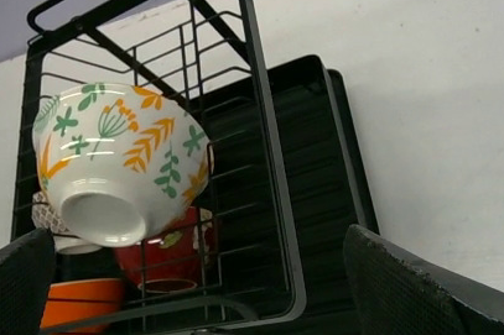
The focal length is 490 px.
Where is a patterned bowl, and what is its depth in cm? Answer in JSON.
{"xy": [121, 152], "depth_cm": 26.3}
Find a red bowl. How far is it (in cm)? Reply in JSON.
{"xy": [171, 267], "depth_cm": 46.5}
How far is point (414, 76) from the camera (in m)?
0.540
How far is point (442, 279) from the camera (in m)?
0.098
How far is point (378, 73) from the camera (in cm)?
56.3
